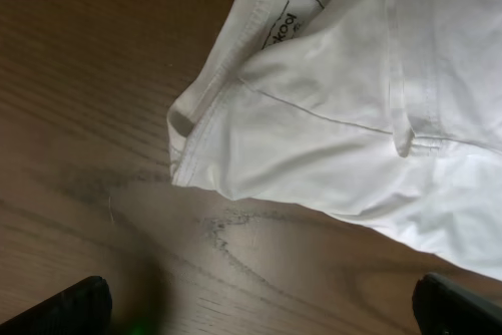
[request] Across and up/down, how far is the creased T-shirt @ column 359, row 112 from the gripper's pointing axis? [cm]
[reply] 5.8 cm right, then 2.1 cm up
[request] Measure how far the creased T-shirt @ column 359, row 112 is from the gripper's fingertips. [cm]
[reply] 13.5 cm
